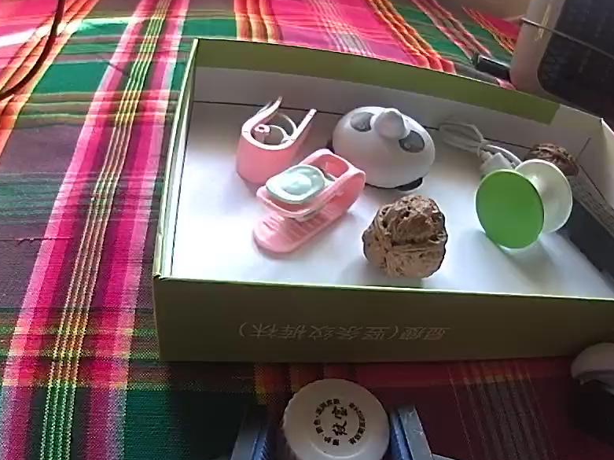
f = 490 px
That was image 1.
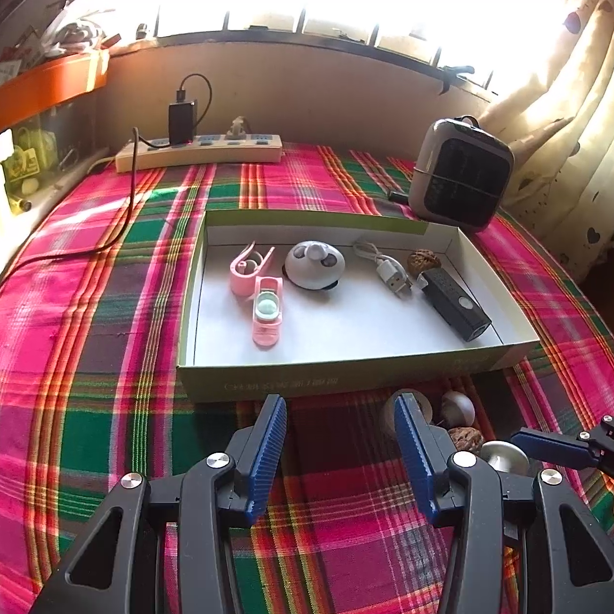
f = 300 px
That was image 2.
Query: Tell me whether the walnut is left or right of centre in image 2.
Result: Right.
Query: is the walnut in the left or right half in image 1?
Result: Right.
